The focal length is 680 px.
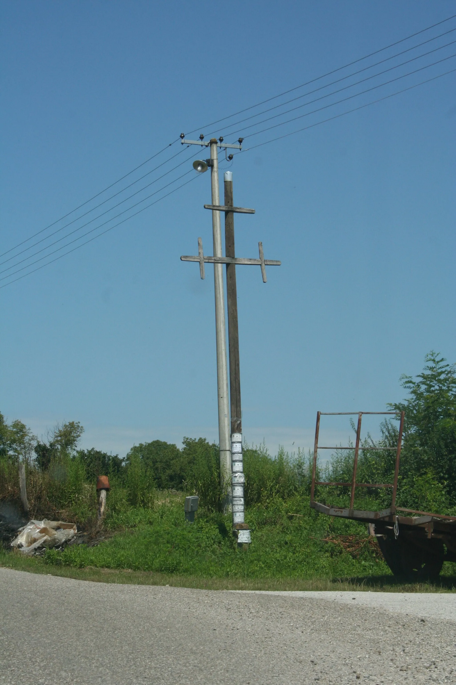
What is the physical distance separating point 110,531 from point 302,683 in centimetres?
1379

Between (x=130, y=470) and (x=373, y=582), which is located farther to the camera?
(x=130, y=470)

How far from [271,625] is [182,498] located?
46.7 ft

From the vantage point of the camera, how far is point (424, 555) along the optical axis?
11.4 metres

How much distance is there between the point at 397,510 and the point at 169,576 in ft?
14.9

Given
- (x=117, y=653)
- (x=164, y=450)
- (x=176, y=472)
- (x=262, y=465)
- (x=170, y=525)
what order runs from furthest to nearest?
(x=164, y=450) > (x=176, y=472) > (x=262, y=465) > (x=170, y=525) > (x=117, y=653)

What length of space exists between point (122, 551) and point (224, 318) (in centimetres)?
768

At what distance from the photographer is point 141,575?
12.8 m

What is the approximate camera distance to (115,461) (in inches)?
1101

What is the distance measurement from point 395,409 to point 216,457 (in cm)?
698

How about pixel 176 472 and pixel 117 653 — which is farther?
pixel 176 472

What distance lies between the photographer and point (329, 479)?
20.7m

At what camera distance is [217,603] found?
8.67m

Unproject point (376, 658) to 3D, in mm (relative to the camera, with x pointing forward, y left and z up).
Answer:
(5863, -1278, -2714)

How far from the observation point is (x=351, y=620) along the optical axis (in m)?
7.38

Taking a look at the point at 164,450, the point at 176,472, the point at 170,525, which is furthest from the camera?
the point at 164,450

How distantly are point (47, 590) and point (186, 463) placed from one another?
97.4 ft

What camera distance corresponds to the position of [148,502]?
818 inches

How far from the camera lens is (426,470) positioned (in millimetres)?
18672

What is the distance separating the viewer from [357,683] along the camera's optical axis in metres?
5.18

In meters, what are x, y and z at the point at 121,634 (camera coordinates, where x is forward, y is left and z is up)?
(6.81, 1.07, -2.92)

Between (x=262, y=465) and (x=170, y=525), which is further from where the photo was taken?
(x=262, y=465)

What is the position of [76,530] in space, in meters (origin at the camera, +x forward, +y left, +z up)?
(18.84, 4.18, -5.19)
